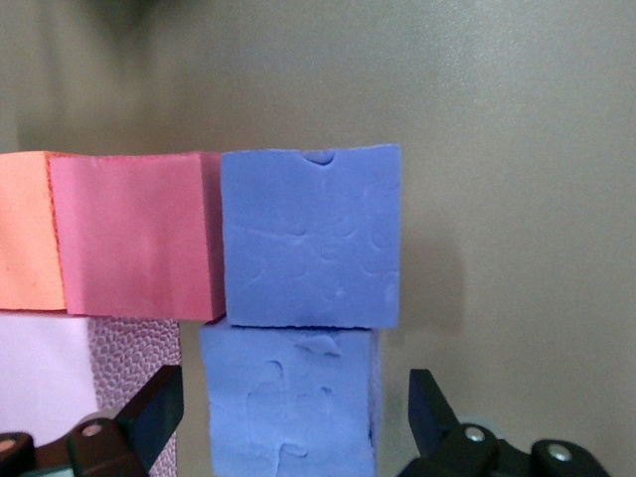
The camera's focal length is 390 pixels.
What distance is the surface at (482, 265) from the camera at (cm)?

~17.2 centimeters

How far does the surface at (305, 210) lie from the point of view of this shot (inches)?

~4.8 inches

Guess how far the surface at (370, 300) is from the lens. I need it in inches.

~4.8 inches

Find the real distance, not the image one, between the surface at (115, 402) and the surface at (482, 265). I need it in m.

~0.168 meters

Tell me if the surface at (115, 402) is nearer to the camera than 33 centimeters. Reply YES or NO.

YES

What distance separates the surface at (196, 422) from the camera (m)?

~0.209 meters

